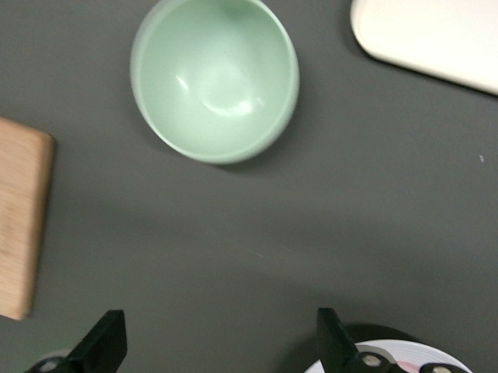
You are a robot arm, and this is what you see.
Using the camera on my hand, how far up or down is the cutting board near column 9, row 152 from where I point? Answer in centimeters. Up 10.3 cm.
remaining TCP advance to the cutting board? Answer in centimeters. 18.9 cm.
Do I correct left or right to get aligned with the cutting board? Left.
